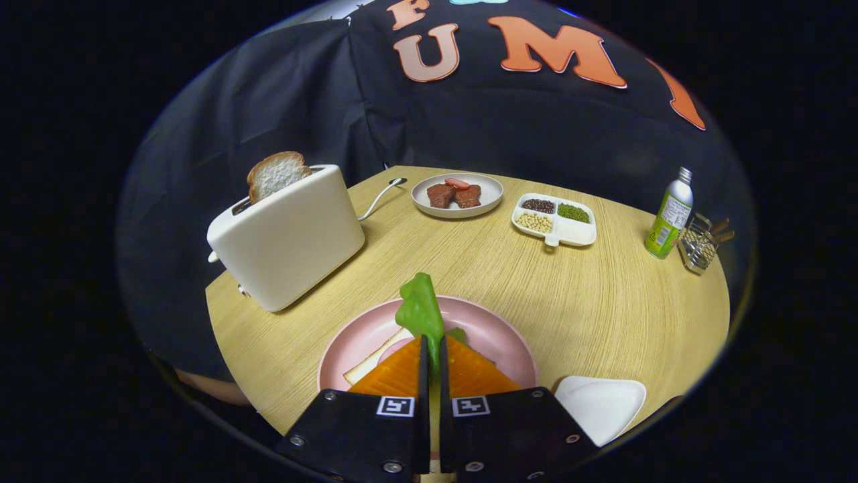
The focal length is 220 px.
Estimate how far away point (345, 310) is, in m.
0.26
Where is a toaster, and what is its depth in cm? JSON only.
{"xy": [284, 239], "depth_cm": 22.3}
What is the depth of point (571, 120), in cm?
39.4
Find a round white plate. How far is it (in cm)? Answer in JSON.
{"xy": [493, 188], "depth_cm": 46.6}
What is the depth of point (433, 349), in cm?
12.3
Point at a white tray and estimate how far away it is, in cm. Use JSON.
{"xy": [573, 232], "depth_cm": 31.1}
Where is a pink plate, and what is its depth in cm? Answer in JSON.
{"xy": [496, 341], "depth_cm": 18.9}
